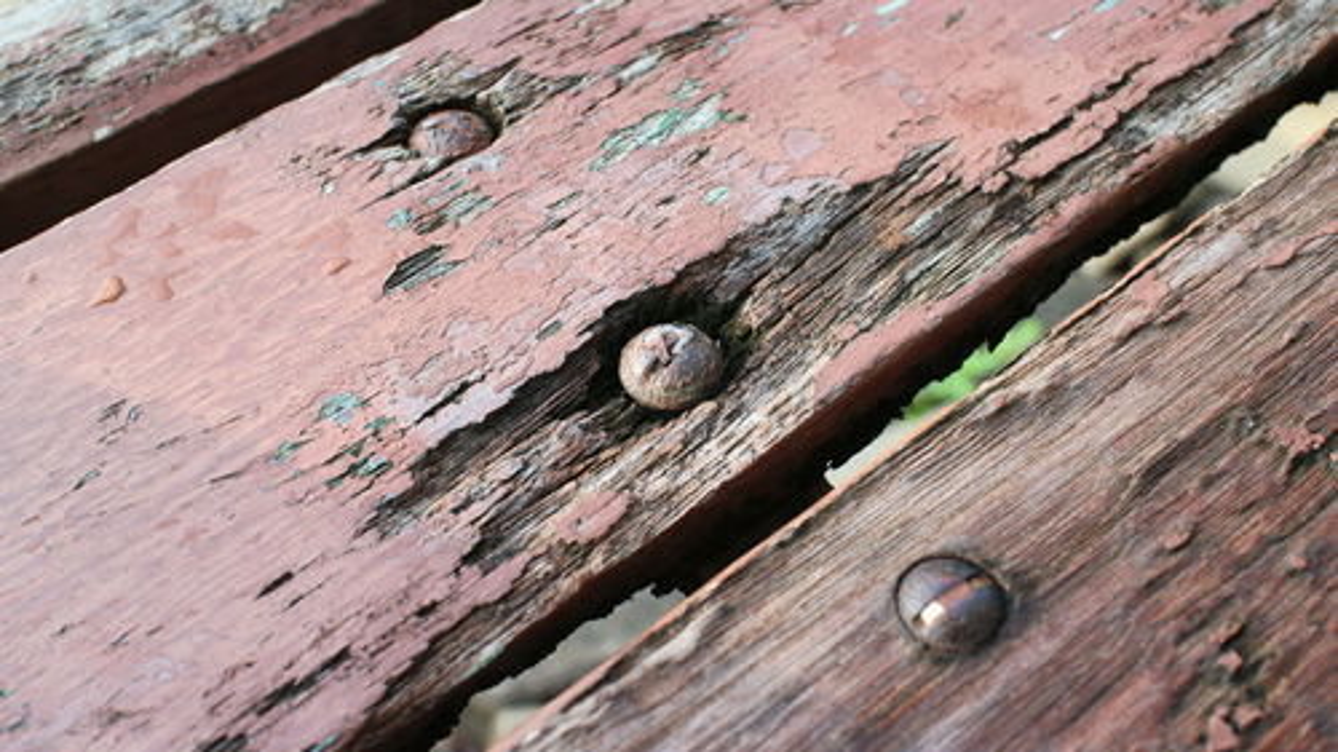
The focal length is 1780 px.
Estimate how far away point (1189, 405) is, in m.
0.220
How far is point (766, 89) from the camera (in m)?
0.246
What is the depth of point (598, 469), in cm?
21.8
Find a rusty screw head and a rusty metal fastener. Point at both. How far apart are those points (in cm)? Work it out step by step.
Rusty screw head: pixel (670, 365), depth ≈ 22.1 cm
Rusty metal fastener: pixel (951, 603), depth ≈ 20.6 cm
Gap across the image ≈ 4.3 cm
Depth gap = 22.1 - 20.6 = 1.5 cm
Straight-line distance = √(gap across the image² + depth gap²) = √(4.3² + 1.5²) = 4.6 cm
